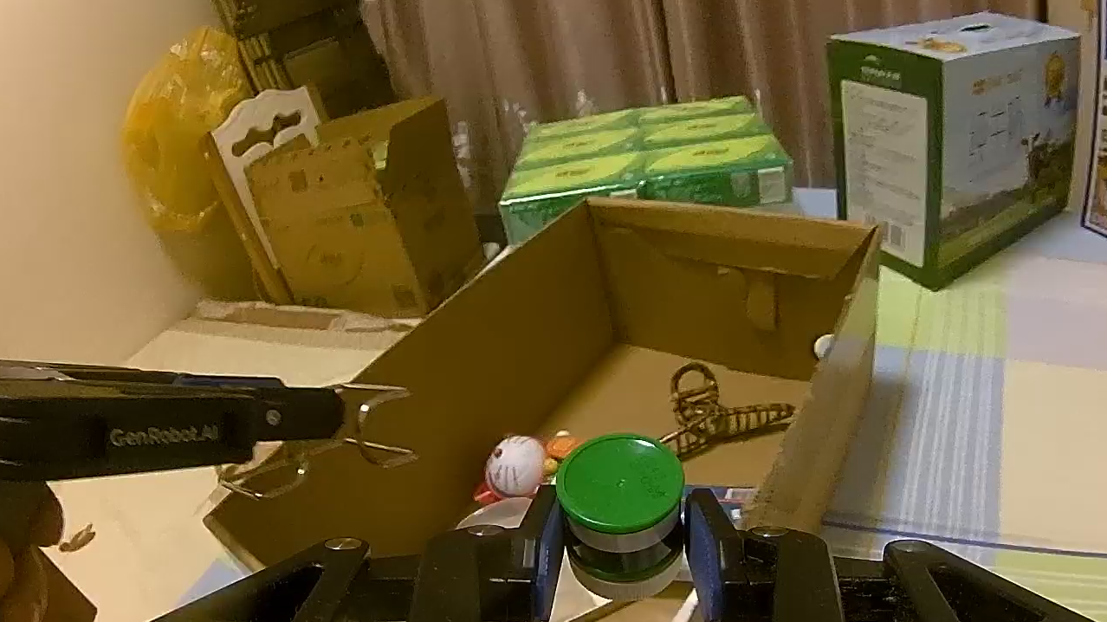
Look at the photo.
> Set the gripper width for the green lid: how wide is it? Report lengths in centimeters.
2.7
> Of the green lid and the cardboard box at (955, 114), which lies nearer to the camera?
green lid
